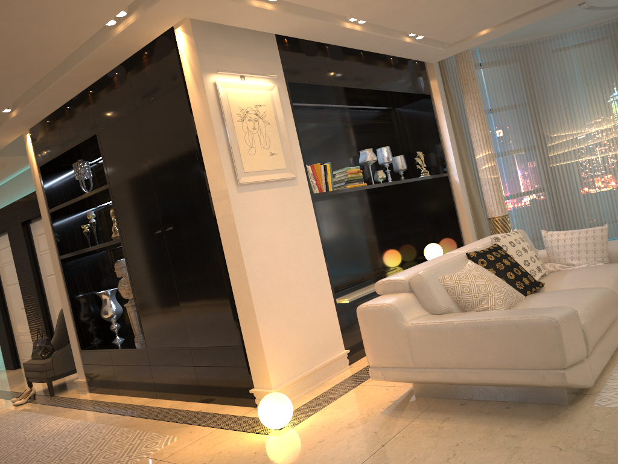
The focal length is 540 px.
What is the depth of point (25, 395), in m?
5.54
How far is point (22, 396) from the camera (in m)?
5.70
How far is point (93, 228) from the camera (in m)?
5.17
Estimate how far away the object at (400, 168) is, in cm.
605.7
